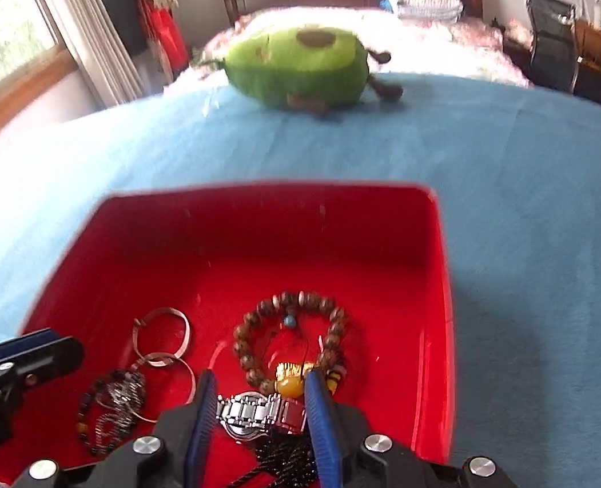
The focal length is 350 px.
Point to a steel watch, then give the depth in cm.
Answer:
(255, 414), 16.5 cm

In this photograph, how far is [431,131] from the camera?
1.148 ft

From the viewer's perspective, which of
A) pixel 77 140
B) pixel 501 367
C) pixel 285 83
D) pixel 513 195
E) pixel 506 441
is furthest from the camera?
pixel 77 140

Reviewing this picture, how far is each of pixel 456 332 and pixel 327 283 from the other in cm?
9.3

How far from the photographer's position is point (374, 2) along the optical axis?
192.3 centimetres

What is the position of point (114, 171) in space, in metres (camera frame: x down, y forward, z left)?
(-0.103, 0.411, 0.241)

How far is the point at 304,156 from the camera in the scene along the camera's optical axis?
0.346m

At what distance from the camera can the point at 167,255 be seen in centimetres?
28.1

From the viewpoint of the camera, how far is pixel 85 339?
0.735ft

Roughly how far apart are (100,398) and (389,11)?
231.0cm

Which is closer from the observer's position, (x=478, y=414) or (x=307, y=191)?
(x=478, y=414)

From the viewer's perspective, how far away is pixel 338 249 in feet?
0.814

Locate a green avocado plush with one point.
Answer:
(301,64)

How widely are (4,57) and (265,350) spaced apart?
1.945 metres

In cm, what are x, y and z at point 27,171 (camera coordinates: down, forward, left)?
(-16.4, 52.5, 52.3)

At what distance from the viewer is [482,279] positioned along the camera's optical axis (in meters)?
0.223

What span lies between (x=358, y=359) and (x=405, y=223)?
0.089m

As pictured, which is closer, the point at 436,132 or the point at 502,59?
the point at 436,132

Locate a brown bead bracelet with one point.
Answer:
(295, 339)

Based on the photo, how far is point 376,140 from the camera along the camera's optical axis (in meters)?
0.350

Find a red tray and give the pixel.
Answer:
(433, 334)
